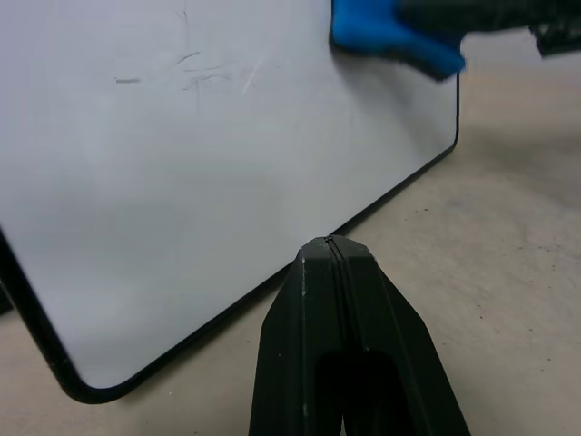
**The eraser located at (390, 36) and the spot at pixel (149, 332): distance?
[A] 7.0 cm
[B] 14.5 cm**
B

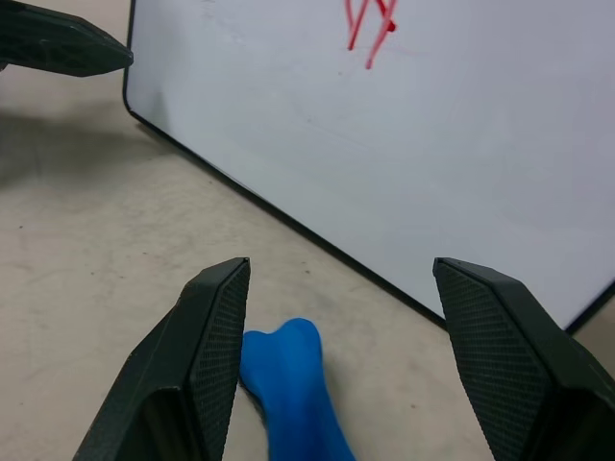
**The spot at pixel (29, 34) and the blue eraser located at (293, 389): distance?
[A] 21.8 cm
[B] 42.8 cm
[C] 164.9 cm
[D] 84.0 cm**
A

